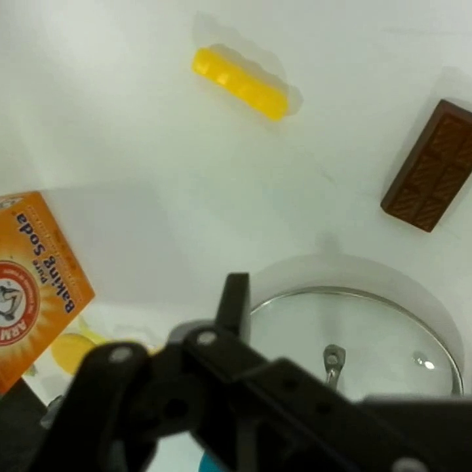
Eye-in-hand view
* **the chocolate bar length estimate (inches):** 2.6
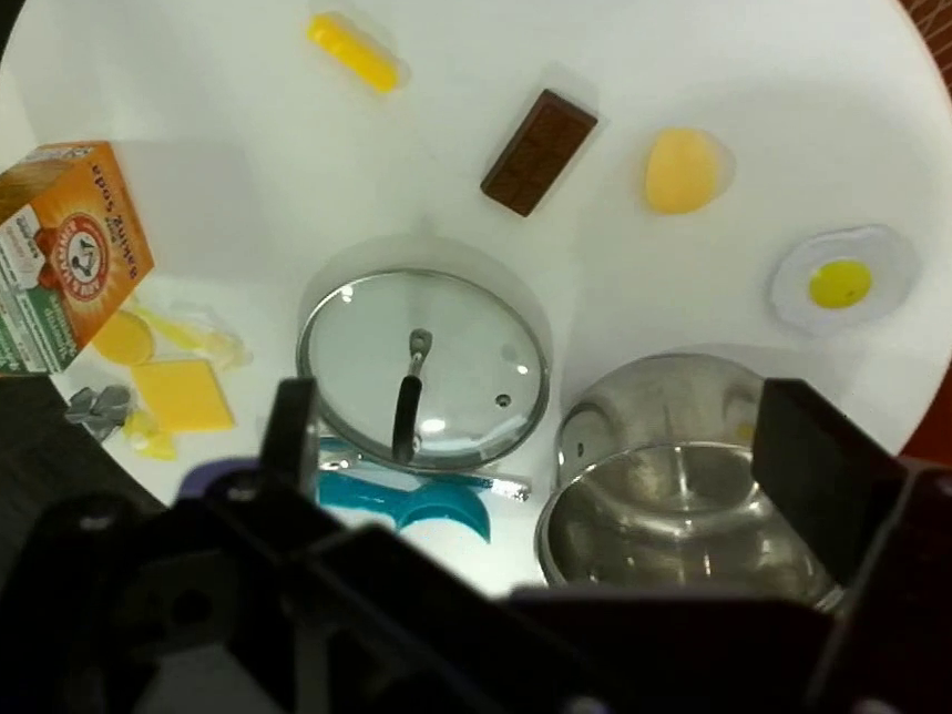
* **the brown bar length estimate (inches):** 2.6
